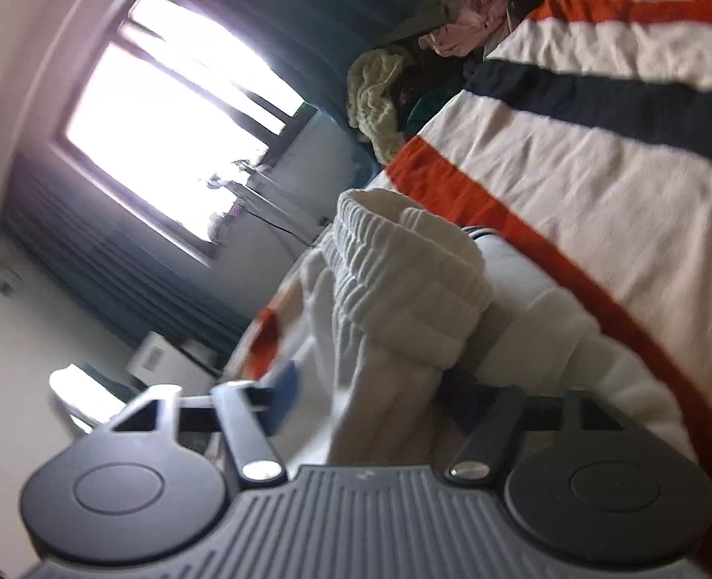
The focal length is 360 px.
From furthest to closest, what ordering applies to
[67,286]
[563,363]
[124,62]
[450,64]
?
1. [67,286]
2. [124,62]
3. [450,64]
4. [563,363]

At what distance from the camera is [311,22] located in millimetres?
1330

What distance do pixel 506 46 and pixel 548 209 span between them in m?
0.444

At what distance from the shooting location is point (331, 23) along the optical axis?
1.339 metres

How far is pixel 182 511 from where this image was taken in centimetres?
4.4

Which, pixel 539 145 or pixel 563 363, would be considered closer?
pixel 563 363

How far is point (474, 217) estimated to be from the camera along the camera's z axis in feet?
1.095

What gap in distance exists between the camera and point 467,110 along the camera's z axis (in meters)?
0.495

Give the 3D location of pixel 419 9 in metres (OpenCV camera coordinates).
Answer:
(0.262, -1.223, 1.190)

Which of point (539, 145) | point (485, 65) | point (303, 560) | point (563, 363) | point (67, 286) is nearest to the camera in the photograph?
point (303, 560)

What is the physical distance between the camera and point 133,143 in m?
1.758

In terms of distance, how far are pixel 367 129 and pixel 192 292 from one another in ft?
4.458

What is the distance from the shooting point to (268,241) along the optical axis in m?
1.912

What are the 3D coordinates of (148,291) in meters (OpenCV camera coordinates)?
(-1.258, 0.016, 1.909)

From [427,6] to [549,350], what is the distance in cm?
162.7

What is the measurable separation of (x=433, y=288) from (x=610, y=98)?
1.024 ft

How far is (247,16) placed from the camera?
4.227ft

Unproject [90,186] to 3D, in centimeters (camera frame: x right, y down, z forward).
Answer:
(-167.0, -63.1, 171.1)

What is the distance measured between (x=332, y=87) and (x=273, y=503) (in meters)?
1.723

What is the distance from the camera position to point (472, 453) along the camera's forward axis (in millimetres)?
63

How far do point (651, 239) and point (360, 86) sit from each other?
4.827 feet

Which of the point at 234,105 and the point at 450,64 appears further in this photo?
the point at 234,105

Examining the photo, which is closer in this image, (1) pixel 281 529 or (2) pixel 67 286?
(1) pixel 281 529
